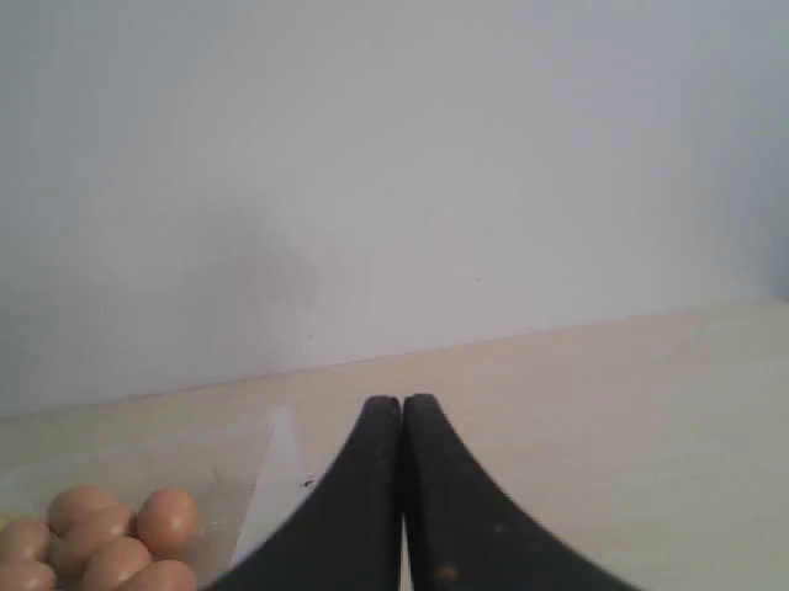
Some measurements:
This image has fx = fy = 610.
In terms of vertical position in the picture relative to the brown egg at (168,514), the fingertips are further up.
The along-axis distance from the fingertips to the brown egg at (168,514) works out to 0.25m.
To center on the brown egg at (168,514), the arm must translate left.
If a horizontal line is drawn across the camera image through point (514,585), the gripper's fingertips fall above it.
